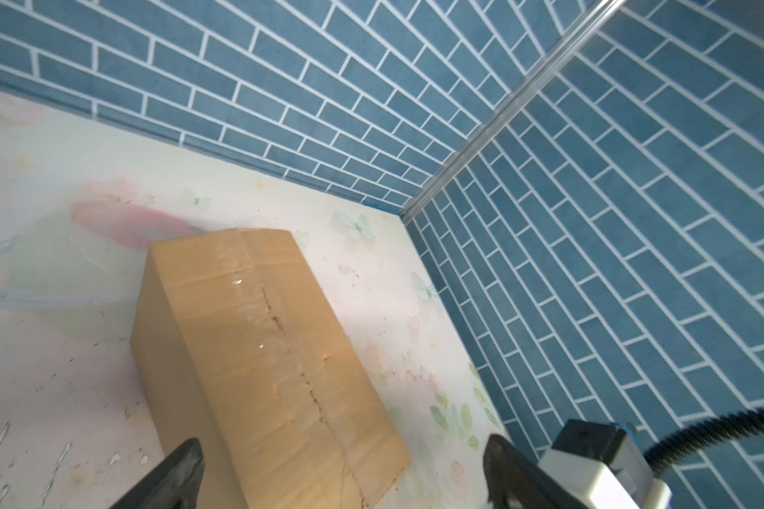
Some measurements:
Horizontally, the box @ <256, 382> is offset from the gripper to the left.
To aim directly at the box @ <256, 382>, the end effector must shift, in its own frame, down.
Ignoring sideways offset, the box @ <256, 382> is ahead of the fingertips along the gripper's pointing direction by 8.9 centimeters.
